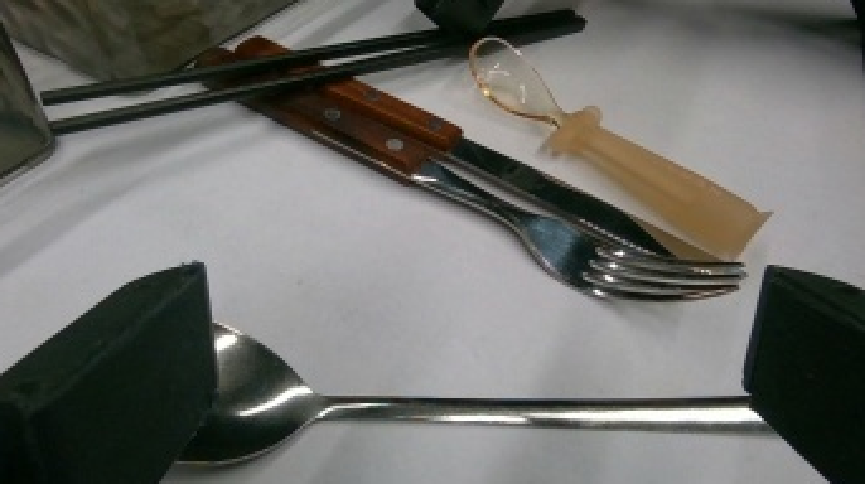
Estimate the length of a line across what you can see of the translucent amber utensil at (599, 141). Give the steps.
Physical size ≈ 12.9 cm
Edges: (469, 56), (747, 238)
Size in pixels = √((747 − 469)² + (238 − 56)²) = 332 px
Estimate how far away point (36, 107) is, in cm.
17.2
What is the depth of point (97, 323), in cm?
6.7
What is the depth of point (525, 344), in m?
0.156
